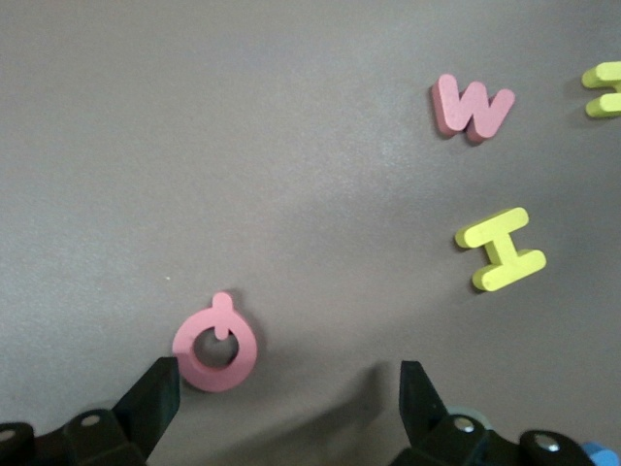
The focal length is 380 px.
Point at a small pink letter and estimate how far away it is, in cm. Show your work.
Pixel: (456, 111)
Endpoints: (433, 101), (504, 119)
Span in the image = √((504 - 433)² + (119 - 101)²) = 73 px
Real span ≈ 3.3 cm
Depth = focal length × real span / span in the image = 380 × 3.3 / 73 = 17.2 cm
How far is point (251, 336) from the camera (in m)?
0.150
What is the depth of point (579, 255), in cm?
17.6
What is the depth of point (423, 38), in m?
0.173
